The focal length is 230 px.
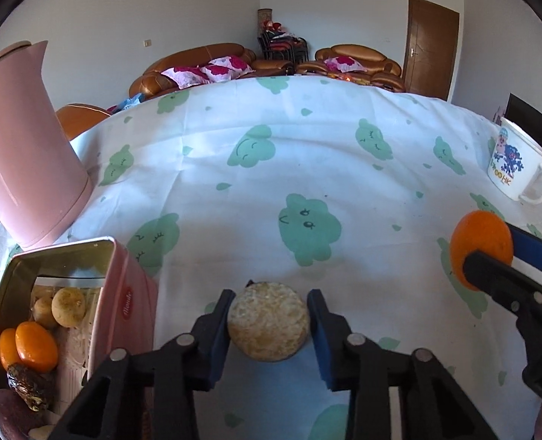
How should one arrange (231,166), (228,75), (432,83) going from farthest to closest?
1. (432,83)
2. (228,75)
3. (231,166)

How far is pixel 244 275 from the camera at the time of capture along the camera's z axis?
5.43 inches

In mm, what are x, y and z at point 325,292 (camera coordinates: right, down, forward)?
(32, 42, 127)

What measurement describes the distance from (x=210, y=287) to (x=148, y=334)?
48 mm

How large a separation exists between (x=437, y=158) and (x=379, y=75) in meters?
3.22

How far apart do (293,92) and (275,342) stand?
0.901 ft

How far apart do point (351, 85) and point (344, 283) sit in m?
0.27

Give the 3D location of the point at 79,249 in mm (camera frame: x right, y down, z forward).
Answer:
(-118, 15, 104)

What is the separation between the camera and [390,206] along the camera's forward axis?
175 millimetres

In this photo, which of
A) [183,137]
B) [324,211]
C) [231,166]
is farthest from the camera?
[183,137]

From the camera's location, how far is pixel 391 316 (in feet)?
0.37

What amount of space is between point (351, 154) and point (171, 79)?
7.673 feet

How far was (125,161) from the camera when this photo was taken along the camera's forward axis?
24.4cm

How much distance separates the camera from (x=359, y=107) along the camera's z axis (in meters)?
0.26

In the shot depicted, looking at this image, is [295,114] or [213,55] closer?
[295,114]

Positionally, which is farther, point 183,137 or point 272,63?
point 272,63

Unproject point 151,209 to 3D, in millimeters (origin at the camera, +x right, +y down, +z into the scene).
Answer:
(-104, -11, 182)

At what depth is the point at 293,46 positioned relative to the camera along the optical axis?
114.70 inches

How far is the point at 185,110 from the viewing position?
0.25 m

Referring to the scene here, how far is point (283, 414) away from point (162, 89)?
2443 mm

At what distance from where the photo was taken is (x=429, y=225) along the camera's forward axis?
15.9 centimetres

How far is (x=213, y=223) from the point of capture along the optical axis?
169mm

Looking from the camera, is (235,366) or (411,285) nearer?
(235,366)
